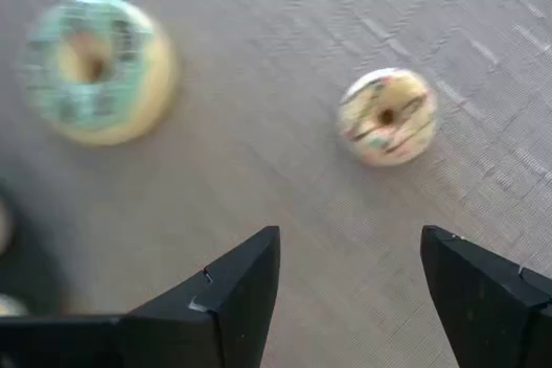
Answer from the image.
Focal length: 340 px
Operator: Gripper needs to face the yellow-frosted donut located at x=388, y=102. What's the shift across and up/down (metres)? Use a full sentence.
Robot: The horizontal and vertical correction to target the yellow-frosted donut located at x=388, y=102 is 0.021 meters right and 0.035 meters up.
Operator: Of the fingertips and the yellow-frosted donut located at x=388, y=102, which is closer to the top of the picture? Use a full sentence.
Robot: The yellow-frosted donut located at x=388, y=102 is closer to the top edge than the fingertips.
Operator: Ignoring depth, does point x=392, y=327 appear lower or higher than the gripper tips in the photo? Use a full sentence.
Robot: In the photo, point x=392, y=327 appears lower than the gripper tips.
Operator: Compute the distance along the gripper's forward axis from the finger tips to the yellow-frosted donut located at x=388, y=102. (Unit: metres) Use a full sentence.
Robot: Ignoring sideways offset, the yellow-frosted donut located at x=388, y=102 is ahead of the fingertips along the gripper's axis by 0.079 meters.
